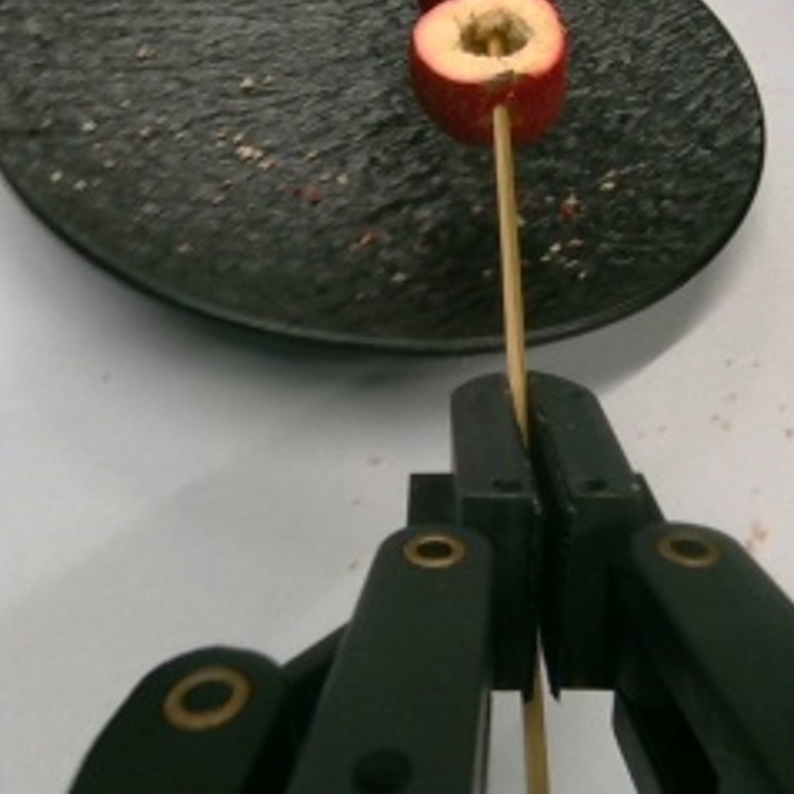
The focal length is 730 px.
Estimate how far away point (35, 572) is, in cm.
13.3
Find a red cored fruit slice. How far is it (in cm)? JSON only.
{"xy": [485, 38], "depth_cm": 14.3}
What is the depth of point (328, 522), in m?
0.145
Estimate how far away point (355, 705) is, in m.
0.053
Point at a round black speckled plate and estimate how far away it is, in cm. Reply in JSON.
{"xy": [211, 135], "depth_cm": 18.5}
